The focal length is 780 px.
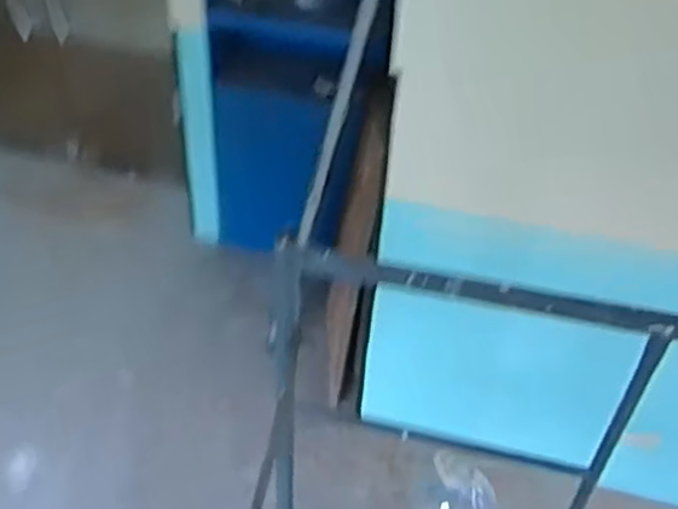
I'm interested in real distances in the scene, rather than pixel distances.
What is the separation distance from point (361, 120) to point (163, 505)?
1.487m

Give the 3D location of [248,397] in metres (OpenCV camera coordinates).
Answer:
(-0.337, 0.531, 2.827)

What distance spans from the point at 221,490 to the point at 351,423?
52.3 centimetres

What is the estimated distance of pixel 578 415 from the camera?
2.368 m

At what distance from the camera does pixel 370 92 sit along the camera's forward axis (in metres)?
2.389

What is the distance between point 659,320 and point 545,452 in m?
1.412

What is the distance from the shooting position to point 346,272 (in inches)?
107.02

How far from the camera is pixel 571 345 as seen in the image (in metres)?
2.341

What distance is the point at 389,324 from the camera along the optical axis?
2606 mm

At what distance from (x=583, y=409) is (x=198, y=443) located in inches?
52.81

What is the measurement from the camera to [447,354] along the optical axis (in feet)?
8.494

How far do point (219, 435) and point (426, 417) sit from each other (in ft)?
2.474

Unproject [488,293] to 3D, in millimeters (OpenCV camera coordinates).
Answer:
(230, 62, 1213)

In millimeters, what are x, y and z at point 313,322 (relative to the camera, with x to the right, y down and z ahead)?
(-95, 252, 2825)

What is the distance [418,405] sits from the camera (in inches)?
105.65

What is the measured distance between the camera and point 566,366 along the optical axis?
2.368 meters

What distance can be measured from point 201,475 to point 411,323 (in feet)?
3.060

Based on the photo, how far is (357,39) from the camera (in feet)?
7.717
